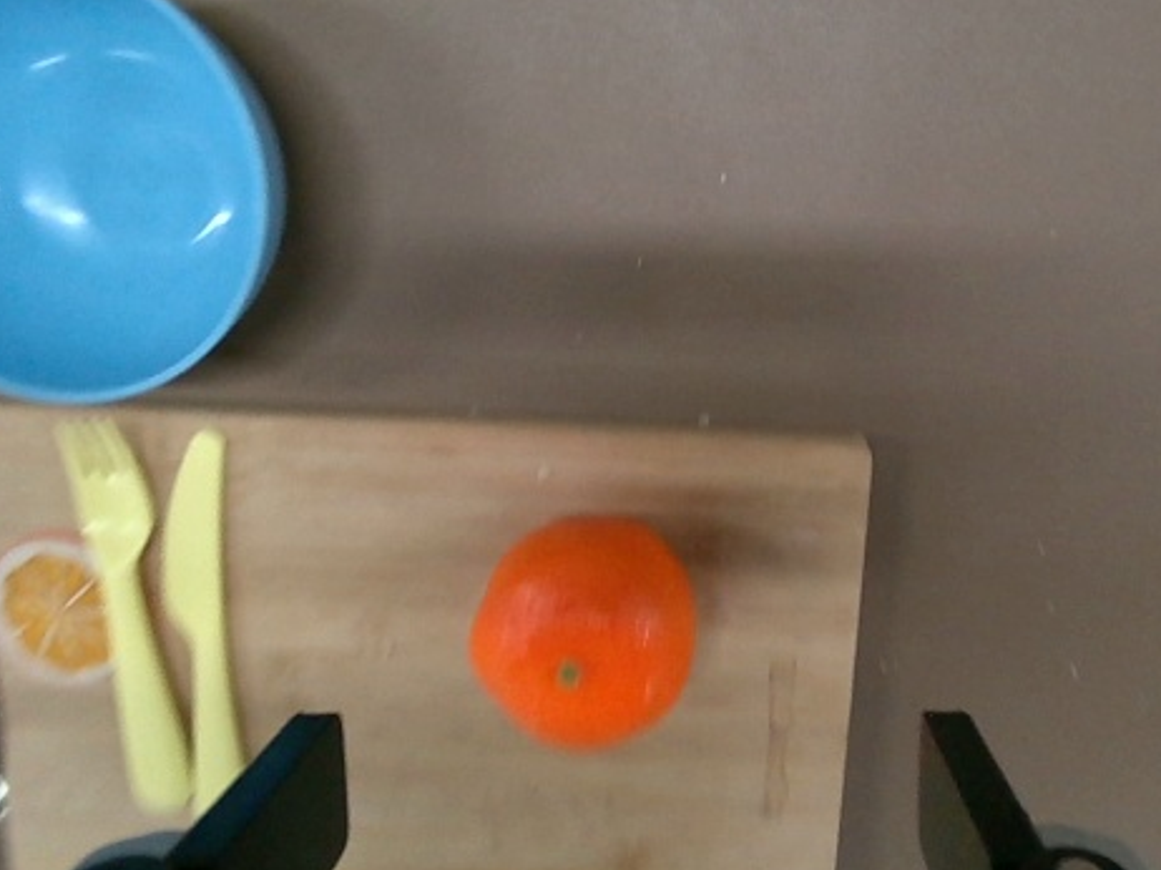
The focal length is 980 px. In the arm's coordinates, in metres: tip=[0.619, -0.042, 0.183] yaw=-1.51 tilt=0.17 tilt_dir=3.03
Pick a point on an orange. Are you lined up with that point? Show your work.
Orange: pixel (584, 617)
Where the gripper would land: (682, 400)
Offset right in the image ~ -0.029 m
Offset up in the image ~ -0.048 m
Image right, in the arm's axes = (cos(yaw), sin(yaw)) = (cos(-1.51), sin(-1.51)) = (0.061, -0.998)
Image up, in the arm's axes = (-sin(yaw), cos(yaw)) = (0.998, 0.061)
Move = offset right * image right + offset up * image up = -0.029 * (0.061, -0.998) + (-0.048) * (0.998, 0.061) = (-0.050, 0.026) m
Target = tip + move = (0.619, -0.042) + (-0.050, 0.026) = (0.569, -0.016) m
Distance to move = sqrt((-0.050)**2 + 0.026**2) = 0.056 m
Lined up (within 0.02 m)? 0.056 >= 0.02, so no
